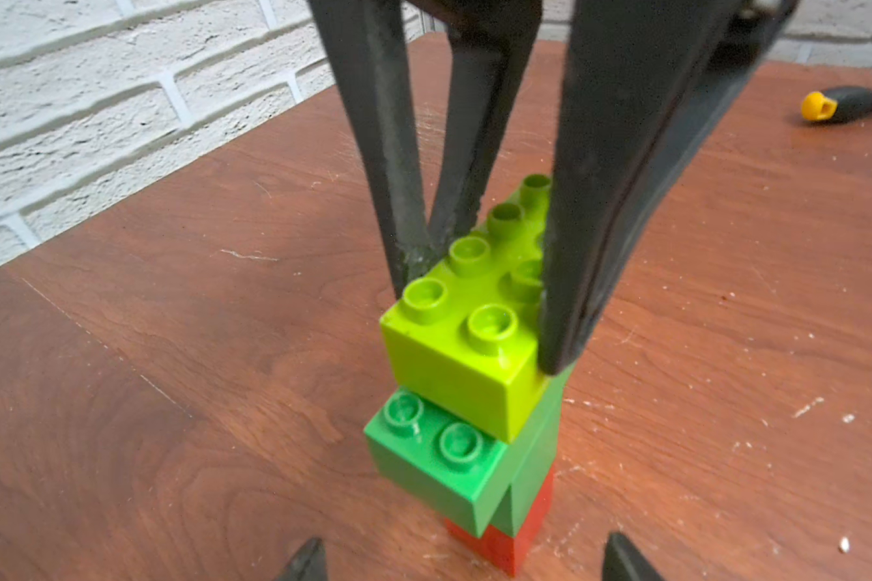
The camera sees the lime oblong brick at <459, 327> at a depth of 8 cm.
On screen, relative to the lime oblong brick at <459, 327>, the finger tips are lower.
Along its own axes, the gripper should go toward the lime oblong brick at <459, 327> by 0 cm left and 5 cm up.
